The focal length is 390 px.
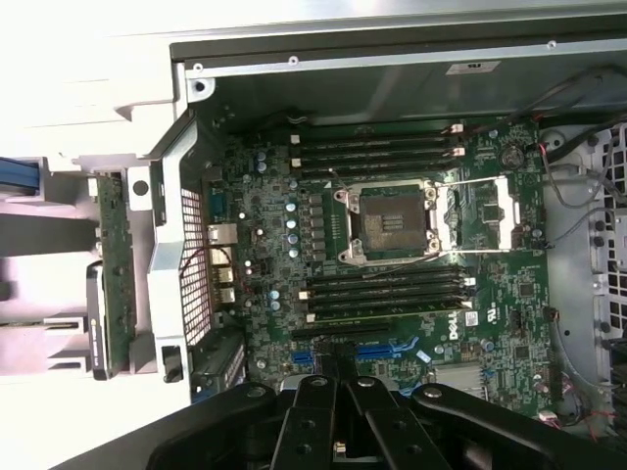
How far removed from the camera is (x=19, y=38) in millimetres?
363

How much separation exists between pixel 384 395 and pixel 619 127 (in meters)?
0.379

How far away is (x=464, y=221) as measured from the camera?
0.355 metres

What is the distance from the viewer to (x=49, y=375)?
1.216 feet

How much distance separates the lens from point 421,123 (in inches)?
13.72

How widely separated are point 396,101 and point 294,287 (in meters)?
0.180

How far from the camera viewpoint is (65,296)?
1.192 ft

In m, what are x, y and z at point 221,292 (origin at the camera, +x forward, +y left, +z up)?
(0.335, 0.079, -0.046)

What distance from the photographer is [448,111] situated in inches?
13.12

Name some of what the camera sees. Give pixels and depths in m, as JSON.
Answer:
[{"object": "gpu", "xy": [117, 265], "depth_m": 0.308}]

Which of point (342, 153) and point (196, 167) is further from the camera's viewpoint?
point (342, 153)

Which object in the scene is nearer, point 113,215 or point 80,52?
point 113,215

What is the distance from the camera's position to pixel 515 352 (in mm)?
358

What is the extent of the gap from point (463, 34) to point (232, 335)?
10.81 inches

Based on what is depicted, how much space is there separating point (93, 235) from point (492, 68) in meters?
0.363

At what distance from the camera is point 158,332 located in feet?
0.663

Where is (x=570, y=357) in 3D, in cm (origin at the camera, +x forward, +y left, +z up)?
(36.5, -24.7, -11.3)
